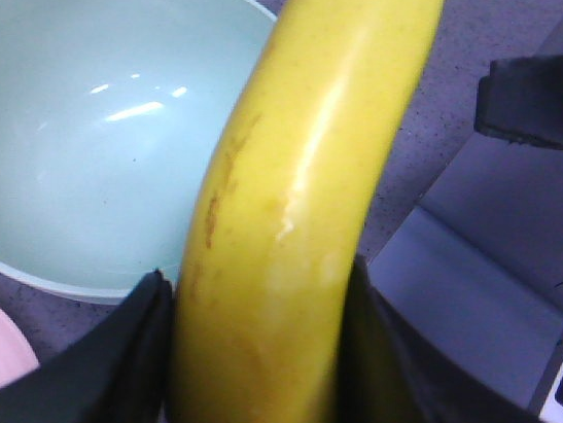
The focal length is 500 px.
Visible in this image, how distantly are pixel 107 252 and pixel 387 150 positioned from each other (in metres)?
0.22

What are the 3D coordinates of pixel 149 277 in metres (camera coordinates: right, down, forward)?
(-0.030, 0.015, 0.115)

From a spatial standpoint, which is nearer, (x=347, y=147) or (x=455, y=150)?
(x=347, y=147)

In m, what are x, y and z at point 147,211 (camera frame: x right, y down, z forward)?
(-0.082, 0.000, 0.309)

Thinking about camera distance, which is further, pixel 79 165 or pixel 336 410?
pixel 79 165

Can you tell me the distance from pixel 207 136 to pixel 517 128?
201mm

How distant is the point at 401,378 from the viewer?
0.275 ft

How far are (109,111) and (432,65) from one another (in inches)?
10.62

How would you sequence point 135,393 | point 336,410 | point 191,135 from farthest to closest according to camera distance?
point 191,135, point 336,410, point 135,393

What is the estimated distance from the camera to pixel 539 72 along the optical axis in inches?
7.13

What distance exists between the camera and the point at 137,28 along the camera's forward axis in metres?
0.31

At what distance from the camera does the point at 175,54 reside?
32.3cm

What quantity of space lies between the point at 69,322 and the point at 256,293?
8.44 inches

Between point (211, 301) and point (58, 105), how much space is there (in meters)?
0.26

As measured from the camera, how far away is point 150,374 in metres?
0.10

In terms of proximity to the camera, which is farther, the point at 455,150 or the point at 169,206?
the point at 455,150

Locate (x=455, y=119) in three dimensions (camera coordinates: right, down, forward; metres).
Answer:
(0.139, -0.073, 0.410)

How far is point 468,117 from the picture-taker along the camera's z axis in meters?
0.41

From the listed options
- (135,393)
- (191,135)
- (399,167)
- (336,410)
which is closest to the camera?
(135,393)

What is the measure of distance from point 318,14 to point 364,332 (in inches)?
2.70

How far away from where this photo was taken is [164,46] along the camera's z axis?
1.051 ft

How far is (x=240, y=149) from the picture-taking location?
0.11 meters

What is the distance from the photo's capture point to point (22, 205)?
27.5 cm
